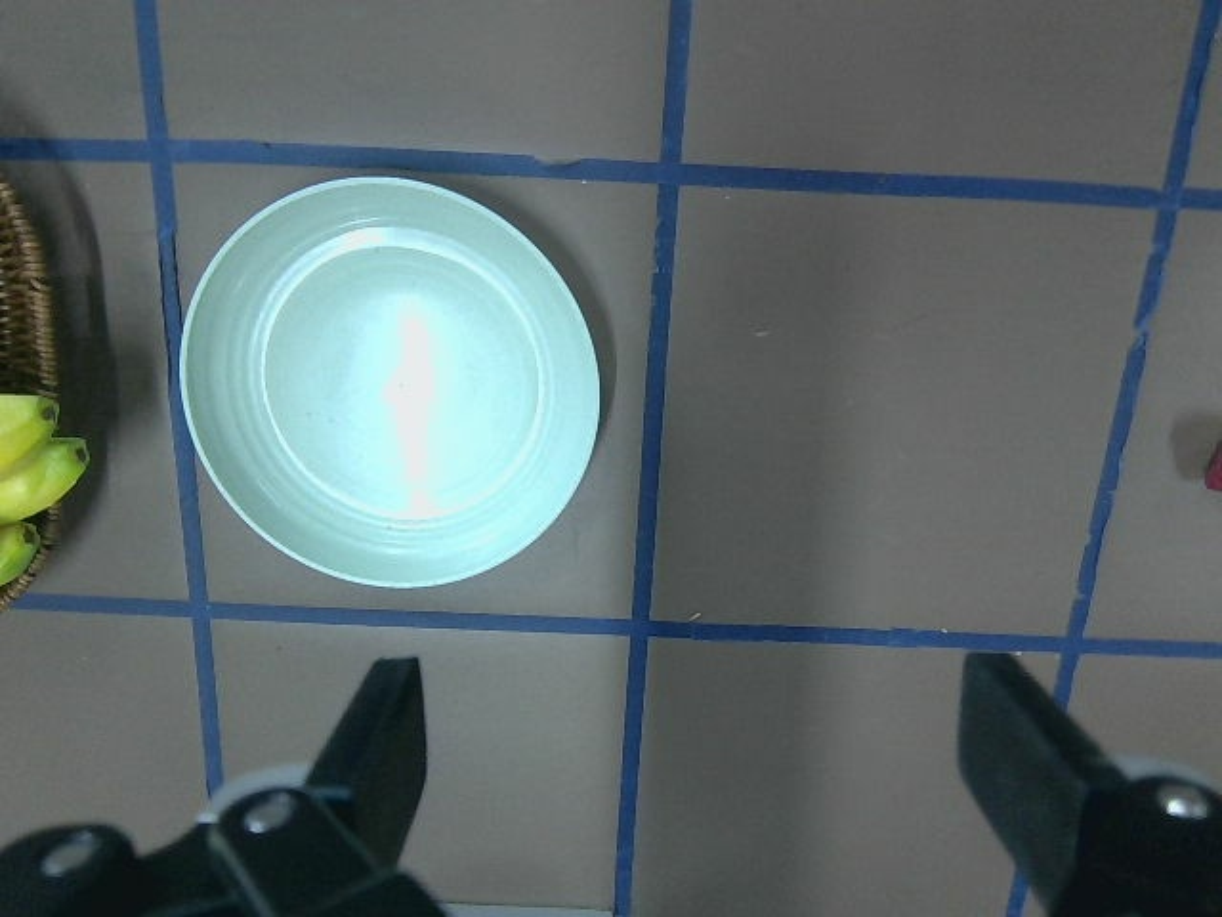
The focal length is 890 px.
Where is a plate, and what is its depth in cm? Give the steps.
Position in the image: (388, 377)
Edges: (198, 287), (579, 477)
Size in the image = √((579 − 198)² + (477 − 287)²) = 426 px
Physical size ≈ 19.8 cm
Distance from the camera = focal length × physical size / size in the image = 890 × 19.8 / 426 = 41.4 cm
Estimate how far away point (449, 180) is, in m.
0.421
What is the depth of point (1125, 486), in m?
0.467
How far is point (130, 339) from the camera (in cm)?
44.3
